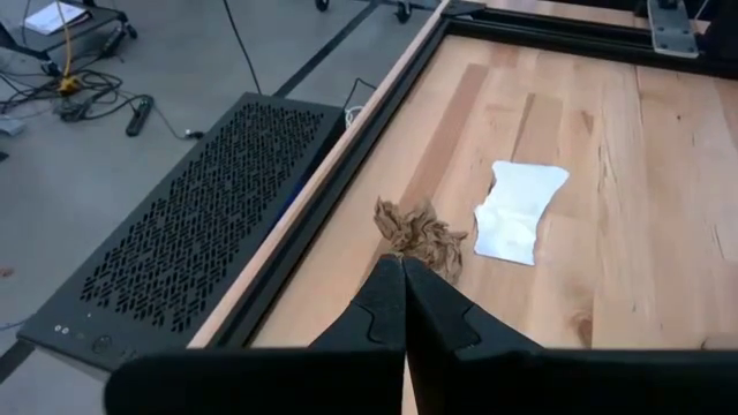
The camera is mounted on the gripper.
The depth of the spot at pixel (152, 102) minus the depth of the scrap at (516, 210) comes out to 1.62 metres.
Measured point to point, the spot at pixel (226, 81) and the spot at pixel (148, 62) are 0.61 metres apart.
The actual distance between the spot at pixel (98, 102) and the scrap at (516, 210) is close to 2.37 metres.
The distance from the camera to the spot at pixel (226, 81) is 2.09 metres.
